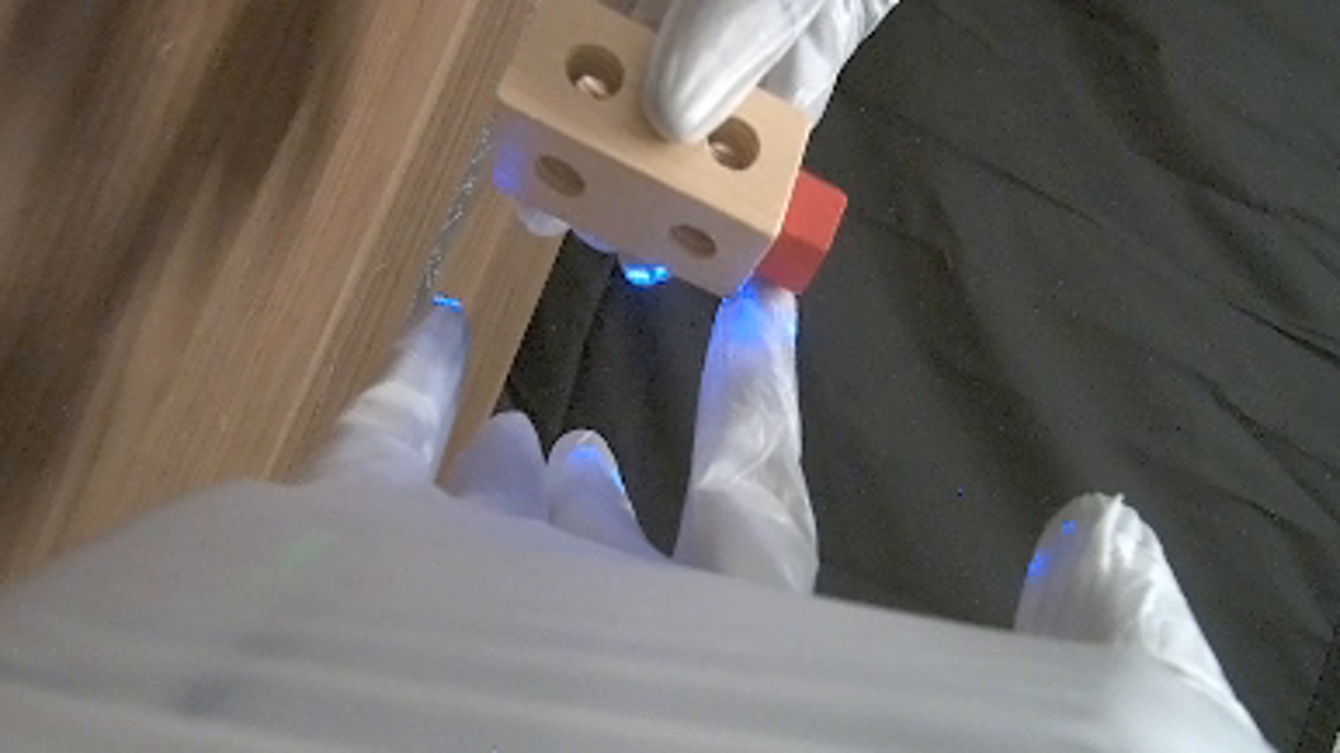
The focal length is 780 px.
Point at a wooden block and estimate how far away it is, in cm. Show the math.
Position in the image: (571, 116)
Edges: (507, 75), (783, 220)
Apparent span = √((783 - 507)² + (220 - 75)²) = 312 px
Actual span ≈ 5.0 cm
Distance from the camera = focal length × actual span / apparent span = 780 × 5.0 / 312 = 12.5 cm
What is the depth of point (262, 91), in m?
0.247
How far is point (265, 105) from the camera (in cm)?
25.1
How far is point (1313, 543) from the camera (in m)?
0.711
